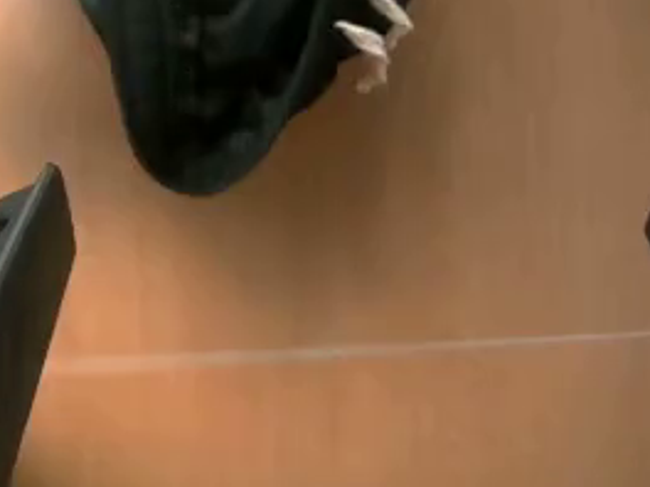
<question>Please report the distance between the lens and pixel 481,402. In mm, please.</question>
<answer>761mm</answer>
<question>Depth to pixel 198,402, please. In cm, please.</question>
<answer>73.4cm</answer>
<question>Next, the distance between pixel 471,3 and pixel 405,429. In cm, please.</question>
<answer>39.9cm</answer>
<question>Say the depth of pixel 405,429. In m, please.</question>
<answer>0.756m</answer>
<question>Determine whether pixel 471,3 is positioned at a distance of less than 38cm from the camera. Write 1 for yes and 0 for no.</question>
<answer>0</answer>
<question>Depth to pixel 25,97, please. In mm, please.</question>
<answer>695mm</answer>
